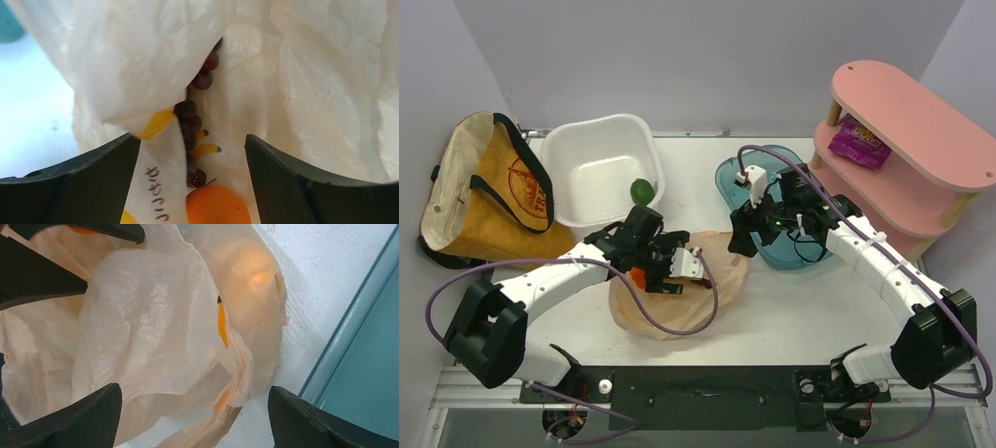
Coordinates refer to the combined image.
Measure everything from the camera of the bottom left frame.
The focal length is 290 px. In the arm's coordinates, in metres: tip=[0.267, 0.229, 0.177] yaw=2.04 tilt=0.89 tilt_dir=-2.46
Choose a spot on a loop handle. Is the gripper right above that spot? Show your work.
Loop handle: pixel (186, 443)
Where the gripper would land: (236, 371)
Gap right in the image ≈ -0.008 m
Gap up in the image ≈ -0.032 m
Image right, in the arm's axes = (cos(yaw), sin(yaw)) = (cos(2.04), sin(2.04)) = (-0.452, 0.892)
Image up, in the arm's axes = (-sin(yaw), cos(yaw)) = (-0.892, -0.452)
Move = gap right · image right + gap up · image up = -0.008 · (-0.452, 0.892) + (-0.032) · (-0.892, -0.452) = (0.032, 0.007) m
New position = tip + move = (0.267, 0.229) + (0.032, 0.007) = (0.299, 0.236) m
Distance to move = √(0.032² + 0.007²) = 0.033 m
Lined up (within 0.02 m)? 0.033 ≥ 0.02, so no
